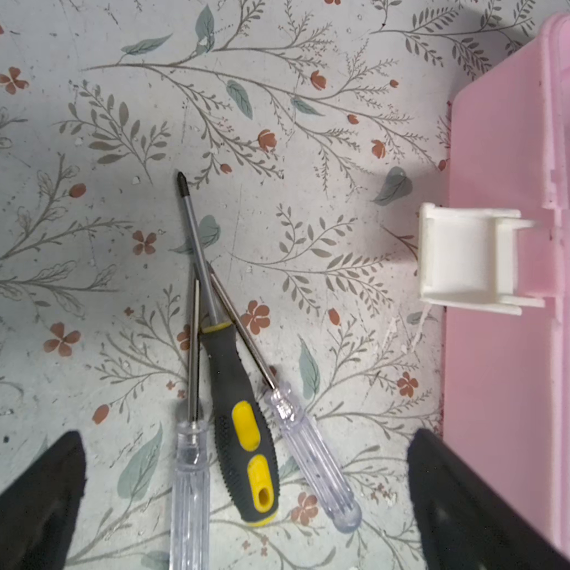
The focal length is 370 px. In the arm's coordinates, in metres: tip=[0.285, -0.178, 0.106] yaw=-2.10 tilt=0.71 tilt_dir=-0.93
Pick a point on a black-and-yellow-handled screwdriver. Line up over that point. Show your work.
Black-and-yellow-handled screwdriver: at (243, 433)
Going straight down, the gripper lands at: (180, 385)
Gap right in the picture ≈ 0.025 m
Gap up in the picture ≈ -0.017 m
Picture right, in the arm's axes = (cos(yaw), sin(yaw)) = (cos(-2.10), sin(-2.10)) = (-0.505, -0.863)
Picture up, in the arm's axes = (-sin(yaw), cos(yaw)) = (0.863, -0.505)
Move = gap right × picture right + gap up × picture up = 0.025 × (-0.505, -0.863) + (-0.017) × (0.863, -0.505) = (-0.027, -0.013) m
New position = tip + move = (0.285, -0.178) + (-0.027, -0.013) = (0.258, -0.191) m
Distance to move = √((-0.027)² + (-0.013)²) = 0.030 m
Already lined up (within 0.02 m)? 0.030 ≥ 0.02, so no
